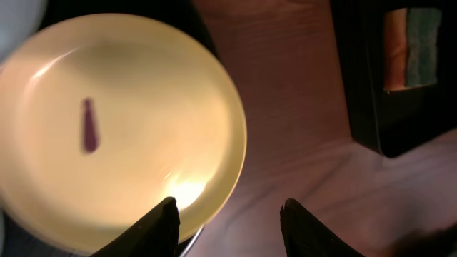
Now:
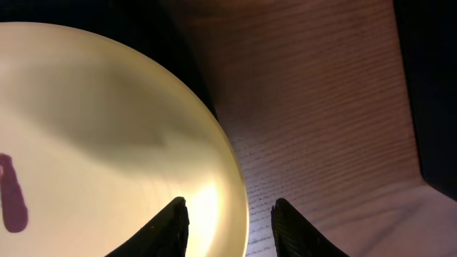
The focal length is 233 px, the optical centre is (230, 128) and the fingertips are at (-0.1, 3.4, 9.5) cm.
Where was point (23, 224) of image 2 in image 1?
[95, 147]
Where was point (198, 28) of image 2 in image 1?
[211, 26]
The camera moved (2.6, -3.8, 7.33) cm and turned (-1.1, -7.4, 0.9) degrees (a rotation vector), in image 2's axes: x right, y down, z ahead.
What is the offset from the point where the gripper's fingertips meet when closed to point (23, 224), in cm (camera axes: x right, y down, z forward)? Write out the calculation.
Match in image 1: (95, 147)
Lens distortion: small
With the camera's turn undone = (95, 147) rotated by (1.1, 7.4, -0.9) degrees = (133, 143)
Parallax in x = 133 − 23 = 110 px
Pixels from centre = 133 − 230 = -97 px
Depth = (focal length × move right − pixels from centre × move ahead) ÷ parallax = (233 × 2.6 − (-97) × 7.33) ÷ 110 = (605.8 − (-711.01)) ÷ 110 = 1316.81 ÷ 110 = 12.0 cm
Right of the camera = (x − centre x) × depth ÷ focal length = (23 − 230) × 12.0 ÷ 233 = -10.7 cm
Down from the camera = (y − centre y) × depth ÷ focal length = (224 − 128) × 12.0 ÷ 233 = 4.9 cm
From the fingertips = (right, down, depth) − fingertips = (-10.7, 4.9, 12.0) − (-0.1, 3.4, 9.5) = (-10.6, 1.5, 2.5) cm
If I closed now, would that point be between the fingertips? no
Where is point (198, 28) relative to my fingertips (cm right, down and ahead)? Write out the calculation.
Match in image 1: (211, 26)
Lens distortion: small
With the camera's turn undone = (211, 26) rotated by (1.1, 7.4, -0.9) degrees = (239, 21)
Parallax in x = 239 − 198 = 41 px
Pixels from centre = 239 − 230 = 9 px
Depth = (focal length × move right − pixels from centre × move ahead) ÷ parallax = (233 × 2.6 − 9 × 7.33) ÷ 41 = (605.8 − 65.97) ÷ 41 = 539.83 ÷ 41 = 13.2 cm
Right of the camera = (x − centre x) × depth ÷ focal length = (198 − 230) × 13.2 ÷ 233 = -1.8 cm
Down from the camera = (y − centre y) × depth ÷ focal length = (28 − 128) × 13.2 ÷ 233 = -5.7 cm
From the fingertips = (right, down, depth) − fingertips = (-1.8, -5.7, 13.2) − (-0.1, 3.4, 9.5) = (-1.7, -9.1, 3.7) cm
If I closed now, would that point be between the fingertips? no
